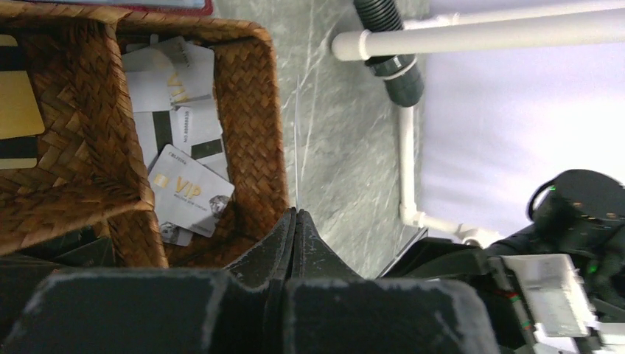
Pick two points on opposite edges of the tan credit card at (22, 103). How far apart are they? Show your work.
True size ~ 4.8 cm
Edges: (22, 50), (22, 136)
Apparent size = 136 - 50 = 86 px
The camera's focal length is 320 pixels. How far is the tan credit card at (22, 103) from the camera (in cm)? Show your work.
Depth = focal length * true size / apparent size = 320 * 4.8 / 86 = 17.9 cm
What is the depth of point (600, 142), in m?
0.578
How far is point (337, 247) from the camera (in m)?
0.499
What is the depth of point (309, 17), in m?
0.367
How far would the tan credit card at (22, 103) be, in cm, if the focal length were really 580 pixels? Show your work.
Depth = focal length * true size / apparent size = 580 * 4.8 / 86 = 32.4 cm
